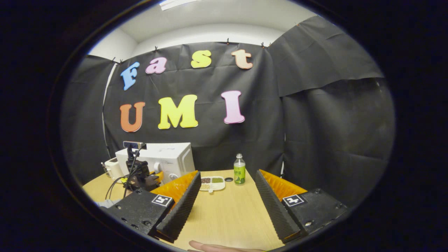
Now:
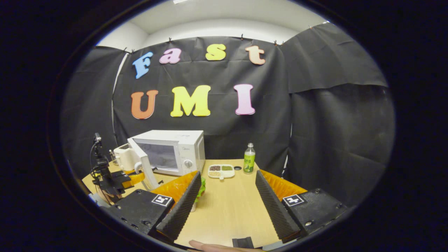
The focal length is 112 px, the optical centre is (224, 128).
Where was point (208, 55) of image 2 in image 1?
[194, 63]
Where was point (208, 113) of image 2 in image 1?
[195, 124]
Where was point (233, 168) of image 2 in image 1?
[223, 179]
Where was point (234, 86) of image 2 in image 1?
[221, 94]
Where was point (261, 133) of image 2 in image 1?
[253, 141]
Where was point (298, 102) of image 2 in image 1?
[290, 105]
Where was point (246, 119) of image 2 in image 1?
[236, 127]
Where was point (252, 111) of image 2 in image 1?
[242, 119]
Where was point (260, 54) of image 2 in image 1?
[247, 58]
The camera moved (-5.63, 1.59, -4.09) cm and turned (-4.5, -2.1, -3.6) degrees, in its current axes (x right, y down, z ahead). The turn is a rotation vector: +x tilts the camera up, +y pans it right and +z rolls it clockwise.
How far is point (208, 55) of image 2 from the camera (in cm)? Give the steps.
In image 1: (194, 63)
Lens distortion: too large to triangulate
Depth by eye: about 83.9 cm
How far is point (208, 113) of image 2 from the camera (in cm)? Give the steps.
In image 1: (195, 124)
Lens distortion: small
With the camera's turn undone = (195, 124) rotated by (4.5, 2.1, 3.6) degrees = (200, 114)
Shift in x = 200 - 208 = -8 px, too small to triangulate
Depth by eye: about 90.5 cm
